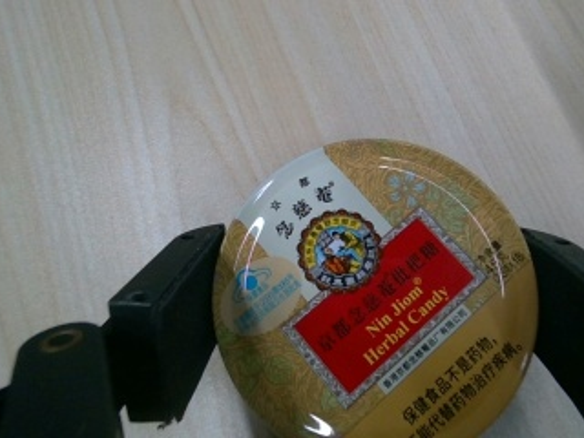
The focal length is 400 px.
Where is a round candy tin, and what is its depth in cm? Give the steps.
Position in the image: (375, 302)
Opposite edges: (216, 288), (535, 288)
Span in the image = 535 - 216 = 319 px
Real span ≈ 5.9 cm
Distance = focal length · real span / span in the image = 400 · 5.9 / 319 = 7.4 cm
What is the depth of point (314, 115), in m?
0.120
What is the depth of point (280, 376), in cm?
7.0
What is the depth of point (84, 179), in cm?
11.9
